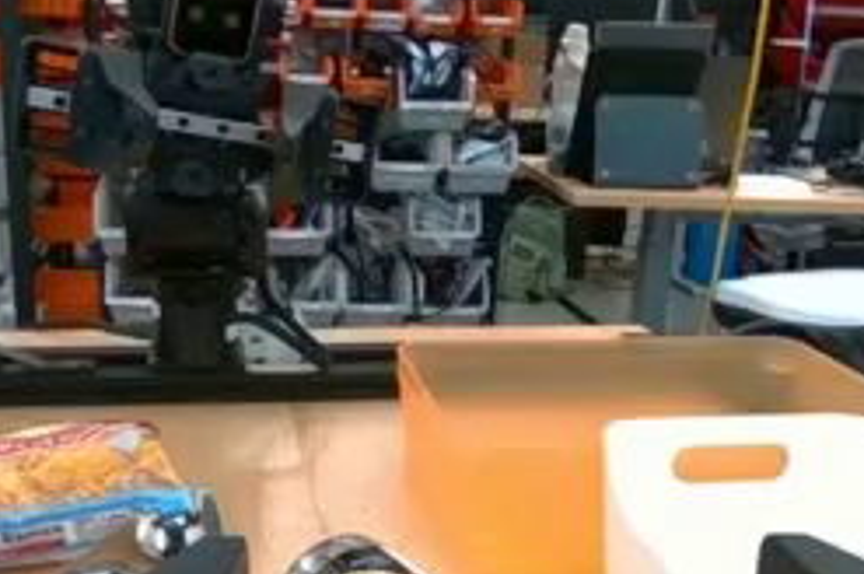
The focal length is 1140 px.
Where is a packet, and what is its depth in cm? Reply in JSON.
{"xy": [15, 498], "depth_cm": 51.0}
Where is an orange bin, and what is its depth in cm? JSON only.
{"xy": [512, 407], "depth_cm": 68.8}
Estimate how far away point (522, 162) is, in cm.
249.7
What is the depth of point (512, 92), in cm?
237.2
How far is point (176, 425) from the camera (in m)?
0.71
